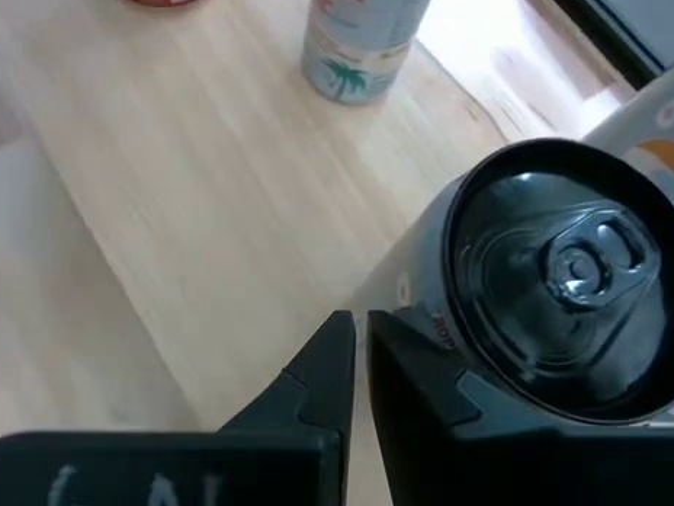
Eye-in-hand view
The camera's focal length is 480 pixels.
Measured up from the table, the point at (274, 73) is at zero millimetres.
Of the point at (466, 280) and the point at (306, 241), the point at (466, 280) is higher.
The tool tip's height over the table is one hundred twenty-four millimetres.
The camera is two hundred thirty-one millimetres above the table.
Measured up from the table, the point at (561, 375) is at one hundred forty-seven millimetres.
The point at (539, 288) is one hundred forty-nine millimetres above the table.
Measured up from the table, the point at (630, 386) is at one hundred forty-seven millimetres.
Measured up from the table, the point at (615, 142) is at one hundred twenty millimetres.
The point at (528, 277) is one hundred forty-nine millimetres above the table.
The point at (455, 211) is one hundred forty-nine millimetres above the table.
